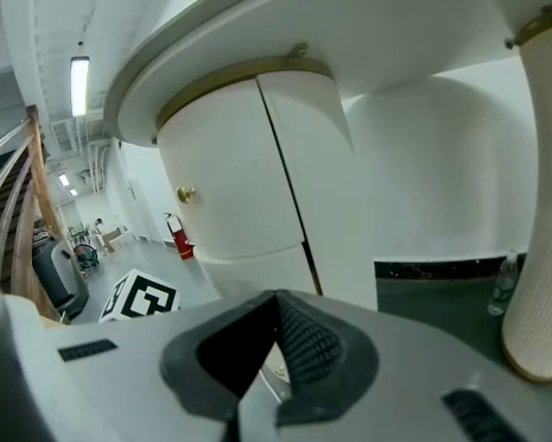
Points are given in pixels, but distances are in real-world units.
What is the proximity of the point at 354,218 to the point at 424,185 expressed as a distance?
0.441 meters

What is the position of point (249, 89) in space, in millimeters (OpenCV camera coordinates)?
(-33, -155, 179)

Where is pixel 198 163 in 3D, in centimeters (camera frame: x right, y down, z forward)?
(-10.1, -7.3, 21.5)

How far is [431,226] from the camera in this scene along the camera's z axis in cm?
51.8

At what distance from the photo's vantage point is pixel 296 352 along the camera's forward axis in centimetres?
8.2

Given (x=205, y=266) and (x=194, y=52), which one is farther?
(x=205, y=266)

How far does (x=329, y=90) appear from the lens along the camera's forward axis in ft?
0.738

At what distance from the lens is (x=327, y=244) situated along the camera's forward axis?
25.0cm

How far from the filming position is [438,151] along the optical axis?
16.29 inches

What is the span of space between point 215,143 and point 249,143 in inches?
1.73

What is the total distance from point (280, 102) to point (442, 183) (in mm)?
595

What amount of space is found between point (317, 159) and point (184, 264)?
172.6 centimetres

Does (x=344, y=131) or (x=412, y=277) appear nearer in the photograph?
(x=344, y=131)

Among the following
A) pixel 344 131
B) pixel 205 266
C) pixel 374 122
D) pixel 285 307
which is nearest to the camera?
pixel 285 307

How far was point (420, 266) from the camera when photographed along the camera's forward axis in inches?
23.18

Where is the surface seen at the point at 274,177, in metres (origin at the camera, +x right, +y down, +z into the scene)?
(-0.002, -0.052, 0.210)

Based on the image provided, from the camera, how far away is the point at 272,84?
183mm

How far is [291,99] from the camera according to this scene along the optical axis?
0.638ft

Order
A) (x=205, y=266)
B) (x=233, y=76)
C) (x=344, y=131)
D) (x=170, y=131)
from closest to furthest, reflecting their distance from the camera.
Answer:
(x=233, y=76), (x=170, y=131), (x=344, y=131), (x=205, y=266)

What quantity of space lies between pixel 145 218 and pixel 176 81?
307.0cm

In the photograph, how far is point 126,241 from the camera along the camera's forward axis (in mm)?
3630

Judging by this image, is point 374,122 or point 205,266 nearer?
point 205,266

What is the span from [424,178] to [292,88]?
1.801 ft
